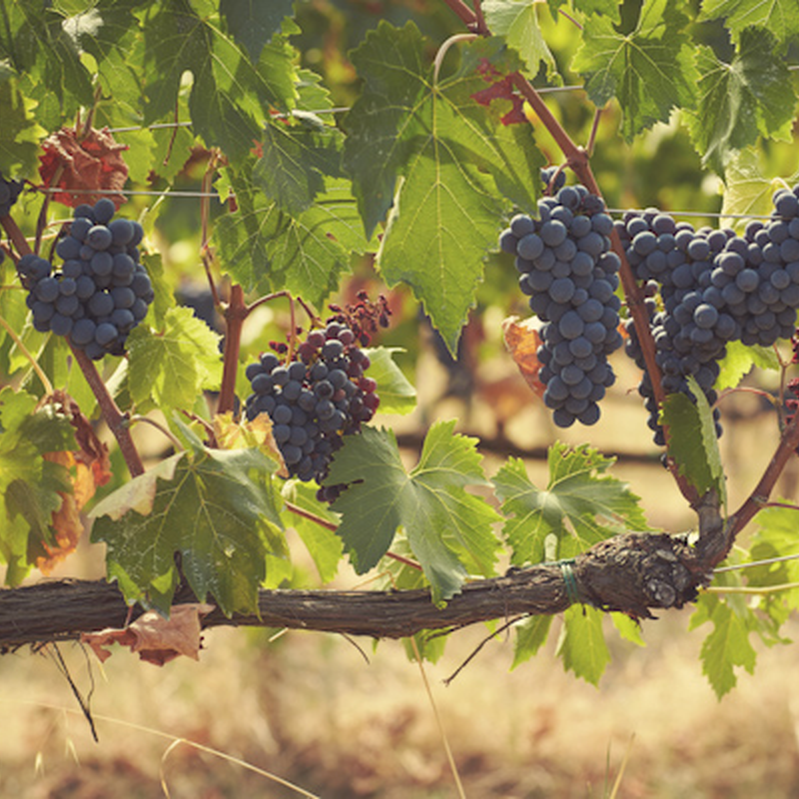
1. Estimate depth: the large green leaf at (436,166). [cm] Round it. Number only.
100
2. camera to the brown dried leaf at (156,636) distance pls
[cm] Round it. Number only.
109
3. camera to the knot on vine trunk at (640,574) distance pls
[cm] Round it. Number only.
108
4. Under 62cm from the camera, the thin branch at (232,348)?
no
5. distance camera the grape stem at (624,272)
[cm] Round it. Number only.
109
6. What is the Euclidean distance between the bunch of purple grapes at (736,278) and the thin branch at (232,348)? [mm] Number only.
350
